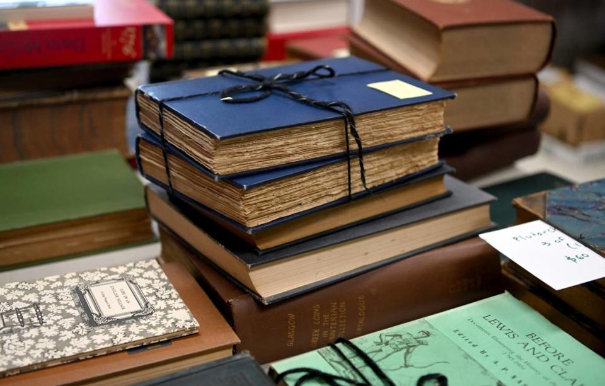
From where this photo was taken, how far away is the black hardcover book @ (218, 374)? A rough figure will do.

Approximately 67 centimeters

Give the 3D distance separating the blue hardcover book @ (290, 112) and the cream colored paper @ (399, 89). A rough figure will do.

Approximately 11 centimeters

Is it more than 200 centimeters from the camera to point (152, 39)? Return a boolean.

False

Is the brown leather-bound book @ (347, 298) more distant from the camera than 40 centimeters? Return a boolean.

True

distance camera the blue hardcover book @ (290, 112)
A rough figure will do.

Approximately 76 centimeters

is point (161, 36) nearer to camera compared to the cream colored paper @ (399, 89)
Return a boolean.

False

